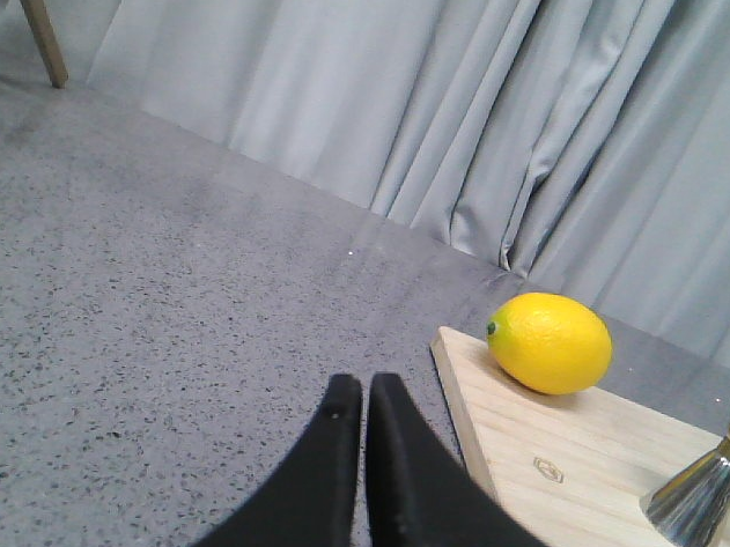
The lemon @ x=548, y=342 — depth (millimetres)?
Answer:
about 358 millimeters
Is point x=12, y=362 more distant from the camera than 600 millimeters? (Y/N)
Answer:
N
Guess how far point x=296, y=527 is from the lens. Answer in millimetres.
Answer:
about 66 millimeters
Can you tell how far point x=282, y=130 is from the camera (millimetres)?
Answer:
about 719 millimeters
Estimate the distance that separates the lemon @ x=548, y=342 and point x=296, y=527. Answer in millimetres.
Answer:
about 317 millimeters
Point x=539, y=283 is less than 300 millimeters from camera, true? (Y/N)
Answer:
N
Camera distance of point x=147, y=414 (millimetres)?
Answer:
about 245 millimeters
